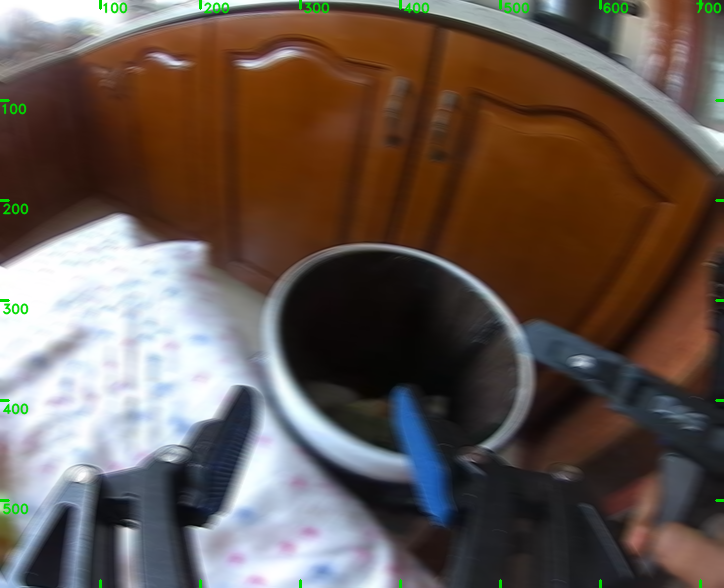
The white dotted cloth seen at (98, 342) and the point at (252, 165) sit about 50.6 cm from each other.
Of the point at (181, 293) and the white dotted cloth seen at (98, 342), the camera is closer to the white dotted cloth seen at (98, 342).
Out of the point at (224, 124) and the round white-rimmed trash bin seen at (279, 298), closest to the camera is the round white-rimmed trash bin seen at (279, 298).
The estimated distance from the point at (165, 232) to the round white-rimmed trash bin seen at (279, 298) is 91.1 cm.
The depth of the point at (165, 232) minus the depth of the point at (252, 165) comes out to 30.6 cm.
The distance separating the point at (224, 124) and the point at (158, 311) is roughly 51.5 cm.
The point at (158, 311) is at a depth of 21.8 cm.
